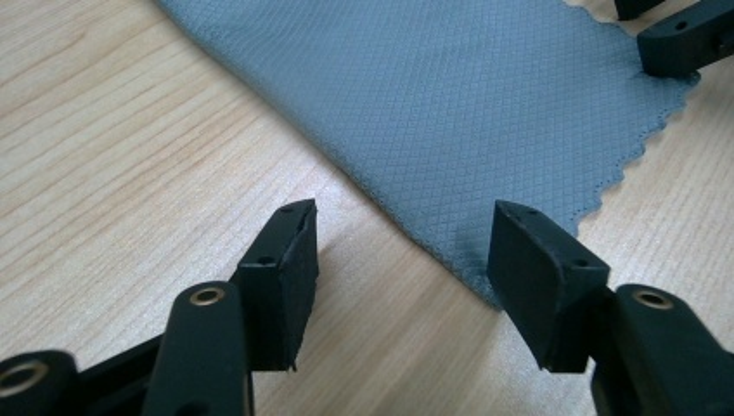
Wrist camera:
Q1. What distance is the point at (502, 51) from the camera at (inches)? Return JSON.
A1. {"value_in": 5.5}

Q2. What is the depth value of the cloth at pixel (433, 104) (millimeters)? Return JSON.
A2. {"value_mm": 121}

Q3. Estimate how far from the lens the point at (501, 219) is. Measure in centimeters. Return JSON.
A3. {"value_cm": 8.6}

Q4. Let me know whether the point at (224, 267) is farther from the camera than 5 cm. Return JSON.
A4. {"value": true}

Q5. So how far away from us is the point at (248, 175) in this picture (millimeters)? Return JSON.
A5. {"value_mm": 122}

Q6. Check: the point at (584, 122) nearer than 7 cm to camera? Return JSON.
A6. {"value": false}

